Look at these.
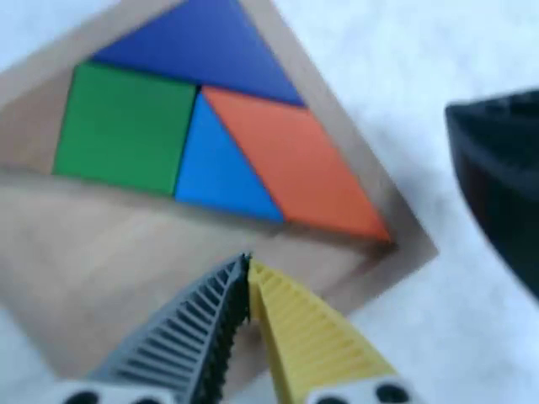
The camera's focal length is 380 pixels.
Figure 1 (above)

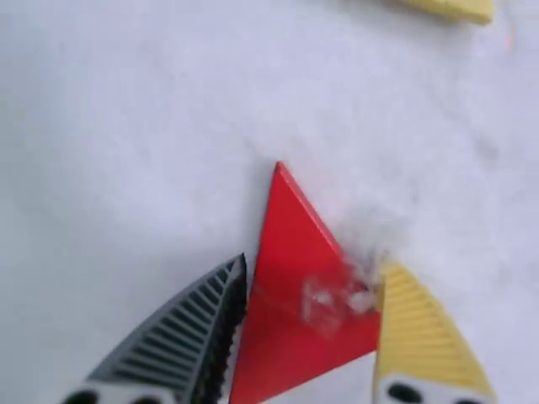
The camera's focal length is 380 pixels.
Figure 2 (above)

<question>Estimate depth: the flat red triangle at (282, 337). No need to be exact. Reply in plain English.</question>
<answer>Close to 12 cm.</answer>
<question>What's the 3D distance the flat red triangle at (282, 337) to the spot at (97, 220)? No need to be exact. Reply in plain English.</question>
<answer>Around 7 cm, point to point.</answer>
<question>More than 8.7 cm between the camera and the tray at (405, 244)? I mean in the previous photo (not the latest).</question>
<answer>yep</answer>
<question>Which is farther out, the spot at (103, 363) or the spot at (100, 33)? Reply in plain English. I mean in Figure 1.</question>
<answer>It would be the spot at (100, 33).</answer>
